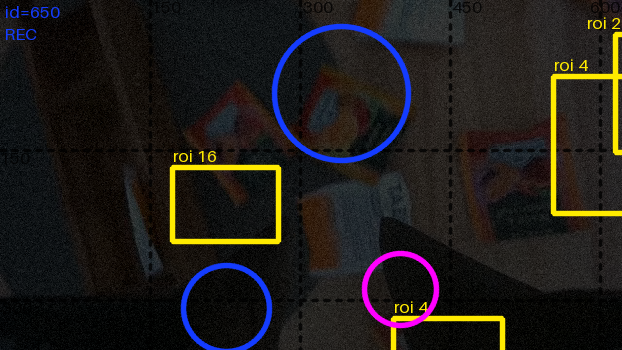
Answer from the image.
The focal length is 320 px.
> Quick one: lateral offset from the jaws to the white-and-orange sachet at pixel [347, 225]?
Right: 1.7 cm.
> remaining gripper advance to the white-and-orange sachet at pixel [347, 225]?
10.1 cm.
